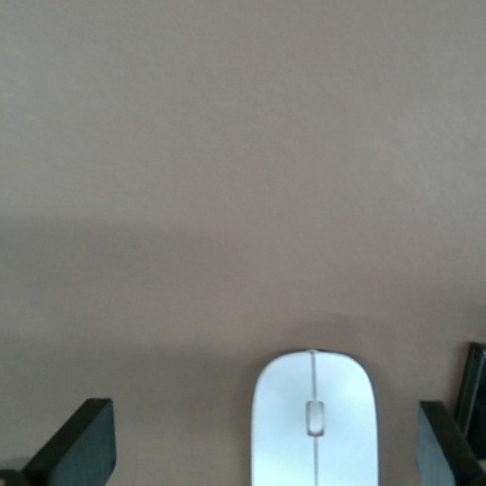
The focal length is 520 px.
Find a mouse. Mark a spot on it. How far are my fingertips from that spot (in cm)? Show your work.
Where the fingertips would meet: pixel (266, 436), depth ≈ 16.4 cm
Mouse: pixel (313, 428), depth ≈ 23.5 cm
Forward = object depth - fingertip depth = 23.5 - 16.4 = 7.1 cm
Right of the fingertips ≈ 1.7 cm
Down from the fingertips ≈ 2.3 cm
Total distance = √(forward² + right² + down²) = √(7.1² + 1.7² + 2.3²) = 7.7 cm
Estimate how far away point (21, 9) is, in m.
0.234
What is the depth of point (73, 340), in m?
0.245
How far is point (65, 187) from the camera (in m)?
0.240
